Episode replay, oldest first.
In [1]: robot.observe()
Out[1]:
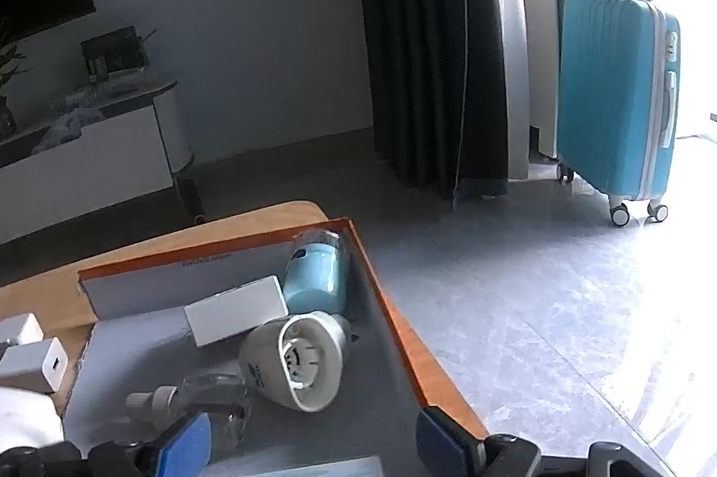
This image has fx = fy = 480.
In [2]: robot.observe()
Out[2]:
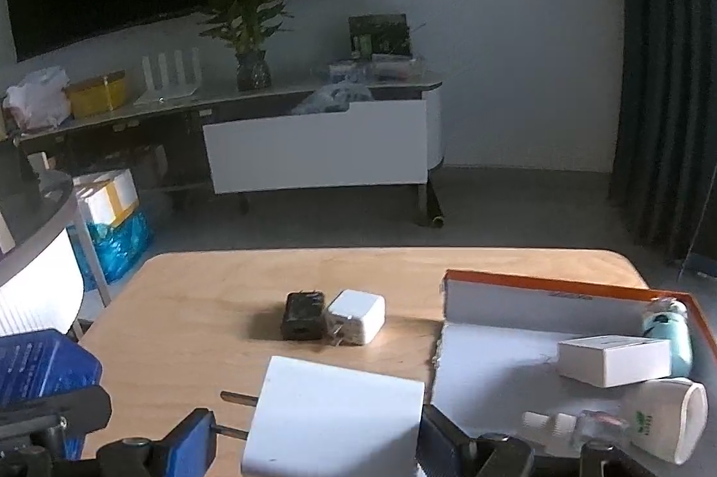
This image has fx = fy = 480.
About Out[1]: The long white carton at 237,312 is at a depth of 27.1 cm.
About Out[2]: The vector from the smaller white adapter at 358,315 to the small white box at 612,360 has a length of 19.9 cm.
